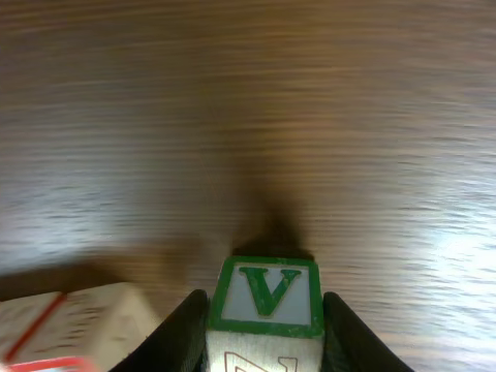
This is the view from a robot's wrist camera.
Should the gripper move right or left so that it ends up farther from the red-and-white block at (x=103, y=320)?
right

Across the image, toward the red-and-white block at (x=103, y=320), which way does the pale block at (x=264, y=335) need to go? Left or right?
left

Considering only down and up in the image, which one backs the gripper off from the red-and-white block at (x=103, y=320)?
up

